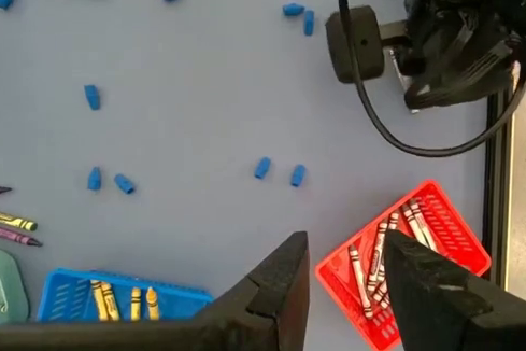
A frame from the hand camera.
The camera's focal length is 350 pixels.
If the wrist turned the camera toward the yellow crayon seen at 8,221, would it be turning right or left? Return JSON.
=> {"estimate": "left"}
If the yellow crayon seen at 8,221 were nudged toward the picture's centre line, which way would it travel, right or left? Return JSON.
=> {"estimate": "right"}
